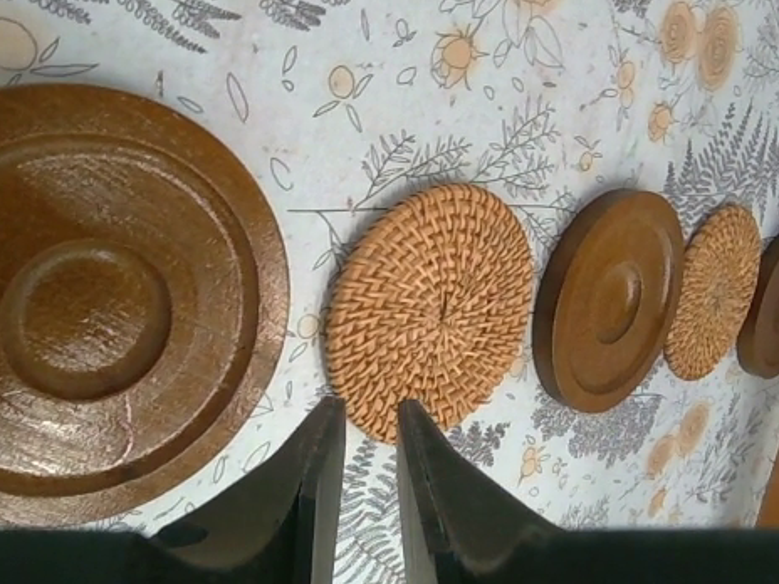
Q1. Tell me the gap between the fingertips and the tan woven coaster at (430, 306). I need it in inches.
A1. It's 3.6 in.

